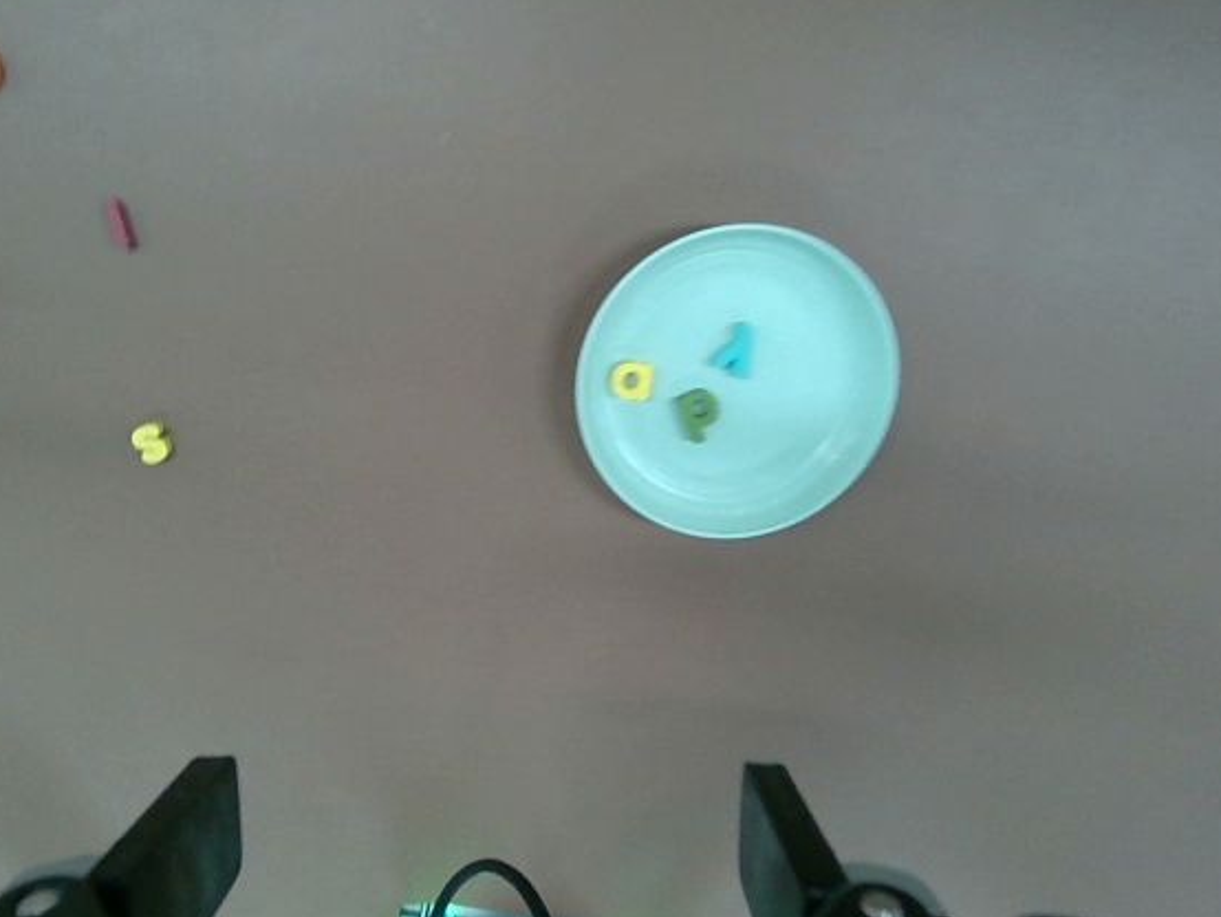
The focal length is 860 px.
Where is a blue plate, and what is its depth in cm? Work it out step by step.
Pixel: (737, 380)
Endpoints: (576, 381), (898, 381)
Size in the image = 898 - 576 = 322 px
Physical size: about 19.9 cm
Depth = focal length * physical size / size in the image = 860 * 19.9 / 322 = 53.1 cm
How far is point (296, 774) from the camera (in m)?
0.649
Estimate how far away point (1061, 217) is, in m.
0.520
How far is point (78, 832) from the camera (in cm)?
66.3
